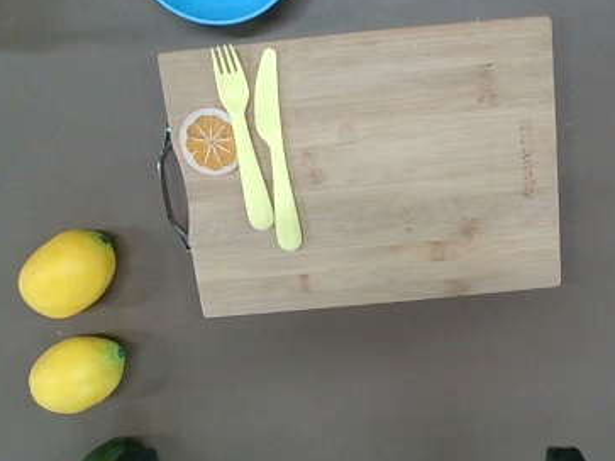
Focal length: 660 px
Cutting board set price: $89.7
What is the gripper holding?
Nothing that can be seen

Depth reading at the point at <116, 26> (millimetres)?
575 millimeters.

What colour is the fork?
Pale yellow

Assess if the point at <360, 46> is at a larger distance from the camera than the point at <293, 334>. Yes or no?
No.

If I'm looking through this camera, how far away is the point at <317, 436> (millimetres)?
654 millimeters.

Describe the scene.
A wooden cutting board with a metal handle lies on a grey surface, with a pale yellow fork and knife and a citrus slice on it. Two lemons sit to the left, and part of a blue dish shows at the top. Dark objects are partly visible along the bottom edge.

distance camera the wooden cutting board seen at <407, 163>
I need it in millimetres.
561 millimeters.

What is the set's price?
$89.7

